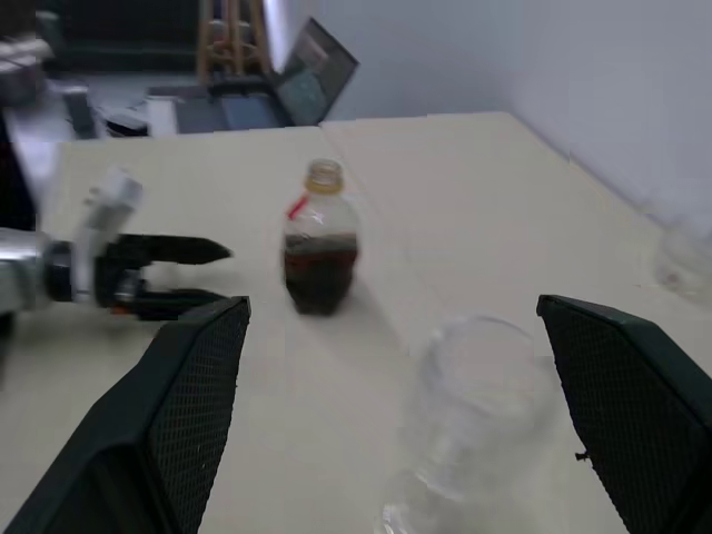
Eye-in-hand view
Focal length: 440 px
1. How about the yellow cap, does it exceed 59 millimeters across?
no
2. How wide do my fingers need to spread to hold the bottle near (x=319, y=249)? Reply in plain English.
About 64 millimeters, judging by the image.
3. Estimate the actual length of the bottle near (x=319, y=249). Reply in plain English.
Roughly 146 millimeters at its longest.
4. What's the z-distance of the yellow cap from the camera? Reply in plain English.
That's 363 millimeters.
